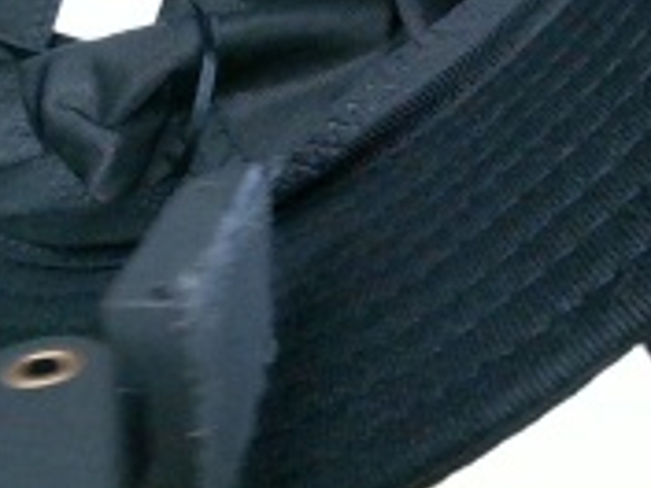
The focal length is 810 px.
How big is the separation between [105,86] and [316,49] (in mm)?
62

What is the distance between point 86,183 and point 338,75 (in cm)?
7.7

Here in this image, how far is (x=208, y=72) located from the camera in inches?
9.21

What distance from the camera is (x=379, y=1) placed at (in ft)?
0.785

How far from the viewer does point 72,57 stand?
9.34 inches

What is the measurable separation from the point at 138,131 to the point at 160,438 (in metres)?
0.166

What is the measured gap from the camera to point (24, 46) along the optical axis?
0.795 feet

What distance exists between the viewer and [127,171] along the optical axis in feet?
0.741

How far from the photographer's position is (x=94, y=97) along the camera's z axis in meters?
0.232

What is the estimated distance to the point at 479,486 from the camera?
189 mm

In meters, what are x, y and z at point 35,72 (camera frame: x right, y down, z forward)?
(-0.084, -0.050, 0.236)

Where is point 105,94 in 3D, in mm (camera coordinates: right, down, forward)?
(-62, -43, 231)

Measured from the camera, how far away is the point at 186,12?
0.791ft
